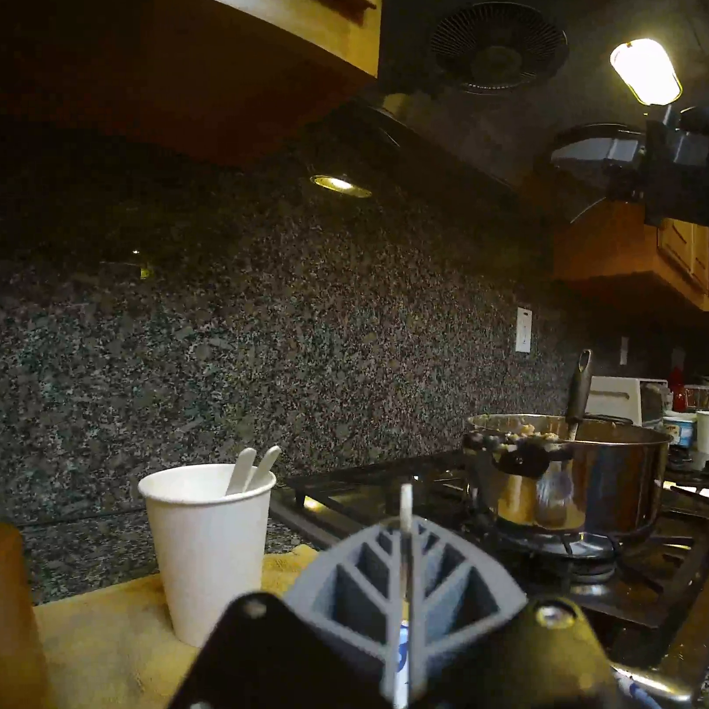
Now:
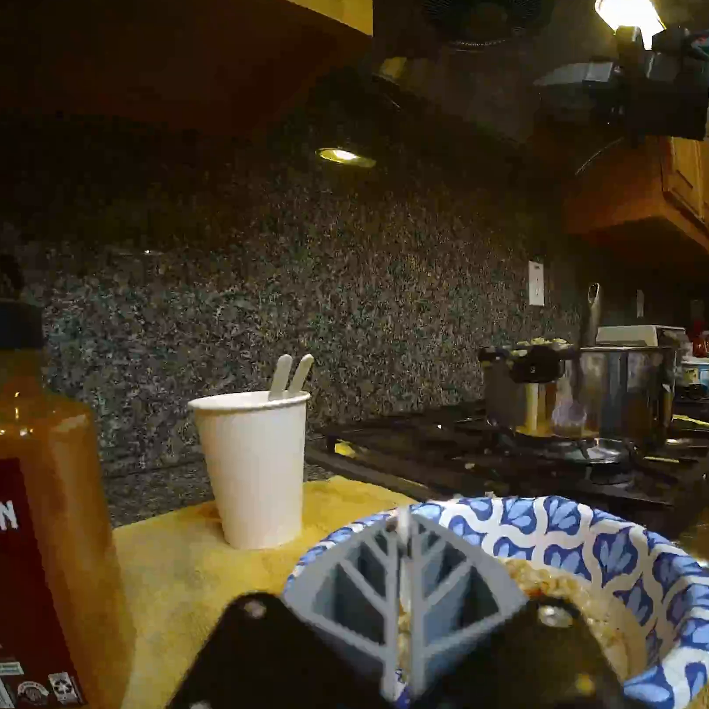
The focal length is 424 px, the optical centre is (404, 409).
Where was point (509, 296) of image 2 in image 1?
[495, 342]
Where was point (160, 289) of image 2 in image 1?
[129, 323]
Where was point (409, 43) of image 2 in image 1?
[412, 78]
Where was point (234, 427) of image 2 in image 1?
[187, 520]
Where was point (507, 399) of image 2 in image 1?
[489, 477]
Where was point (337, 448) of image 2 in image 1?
[306, 503]
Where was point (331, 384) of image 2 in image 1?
[305, 429]
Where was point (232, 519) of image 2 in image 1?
[179, 613]
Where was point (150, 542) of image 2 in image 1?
[90, 625]
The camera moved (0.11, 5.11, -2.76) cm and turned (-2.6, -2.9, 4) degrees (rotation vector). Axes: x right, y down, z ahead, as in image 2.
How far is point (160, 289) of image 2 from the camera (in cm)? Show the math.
Match in image 1: (129, 323)
Lens distortion: too large to triangulate
Depth ≈ 51.7 cm
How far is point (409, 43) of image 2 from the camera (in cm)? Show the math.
Match in image 1: (412, 78)
Lens distortion: too large to triangulate
Depth ≈ 62.7 cm
